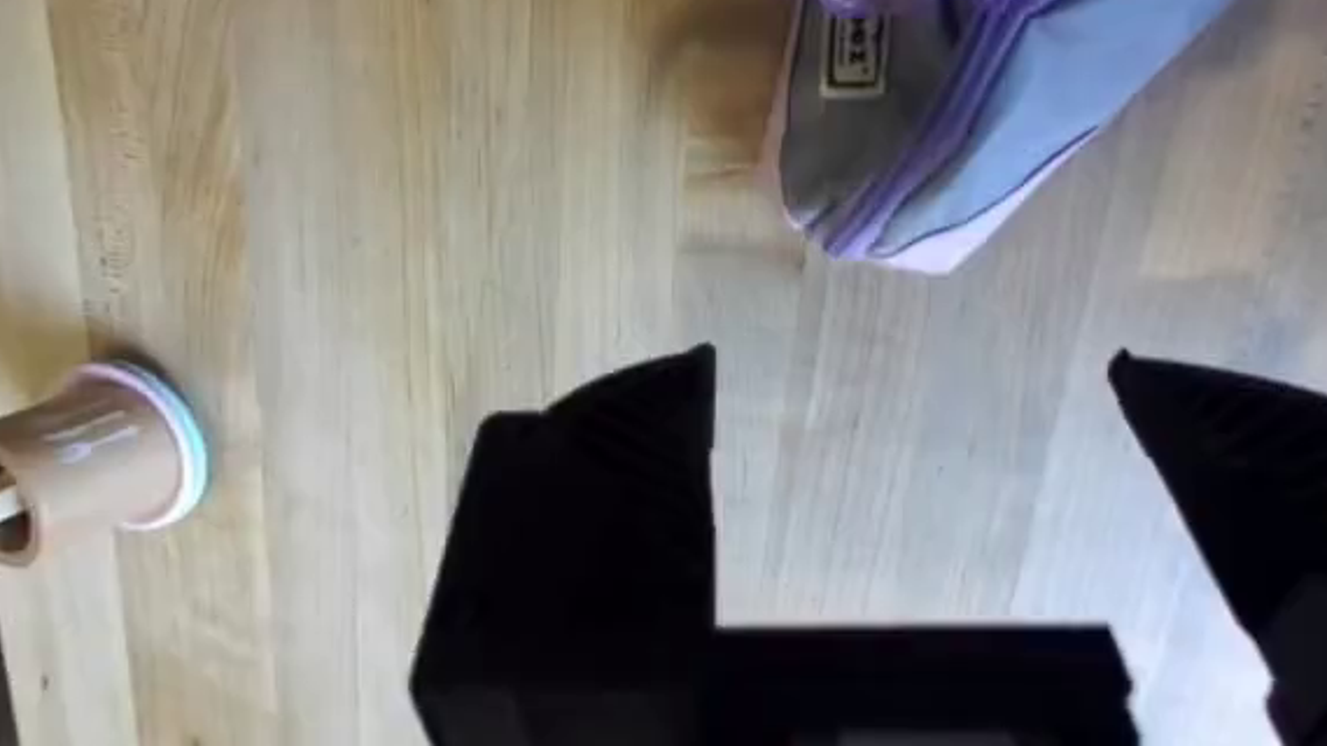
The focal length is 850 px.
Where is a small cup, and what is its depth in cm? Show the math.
Pixel: (96, 448)
Edges: (65, 380), (105, 531)
Size in the image = sqrt((105 - 65)**2 + (531 - 380)**2) = 156 px
Actual size ~ 7.0 cm
Distance = focal length * actual size / size in the image = 850 * 7.0 / 156 = 38.1 cm
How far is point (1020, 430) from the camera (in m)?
0.292
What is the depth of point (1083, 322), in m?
0.277
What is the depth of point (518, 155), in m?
0.313
